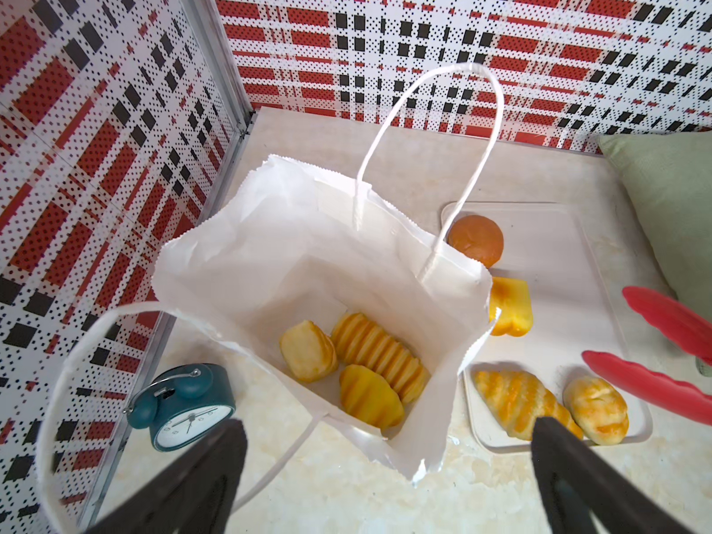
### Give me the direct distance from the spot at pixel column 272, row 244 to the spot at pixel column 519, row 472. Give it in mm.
412 mm.

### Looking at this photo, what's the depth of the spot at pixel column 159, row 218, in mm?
496 mm.

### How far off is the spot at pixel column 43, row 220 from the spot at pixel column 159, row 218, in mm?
163 mm.

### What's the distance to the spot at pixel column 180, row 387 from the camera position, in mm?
345 mm.

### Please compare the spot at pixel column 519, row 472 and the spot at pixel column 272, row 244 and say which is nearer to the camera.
The spot at pixel column 272, row 244.

